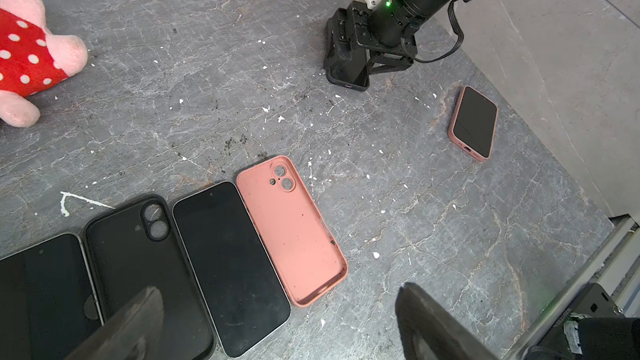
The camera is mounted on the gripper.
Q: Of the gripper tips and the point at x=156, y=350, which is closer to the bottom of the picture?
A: the point at x=156, y=350
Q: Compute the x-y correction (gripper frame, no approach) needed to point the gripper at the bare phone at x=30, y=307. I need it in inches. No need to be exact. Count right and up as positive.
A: -8, -4
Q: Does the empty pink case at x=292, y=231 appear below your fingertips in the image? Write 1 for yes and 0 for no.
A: 0
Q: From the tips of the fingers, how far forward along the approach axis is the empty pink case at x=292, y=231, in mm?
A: 173
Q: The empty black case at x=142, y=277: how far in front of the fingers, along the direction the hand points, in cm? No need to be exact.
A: 11
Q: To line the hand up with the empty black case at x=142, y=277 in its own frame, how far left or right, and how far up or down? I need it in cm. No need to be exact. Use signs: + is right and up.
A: -13, -12
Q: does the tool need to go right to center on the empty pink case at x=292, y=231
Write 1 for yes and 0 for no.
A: 1
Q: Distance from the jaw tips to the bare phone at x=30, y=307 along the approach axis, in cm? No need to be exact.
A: 8
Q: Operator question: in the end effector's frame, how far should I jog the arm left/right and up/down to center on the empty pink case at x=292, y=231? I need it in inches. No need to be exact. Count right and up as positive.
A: 1, -5
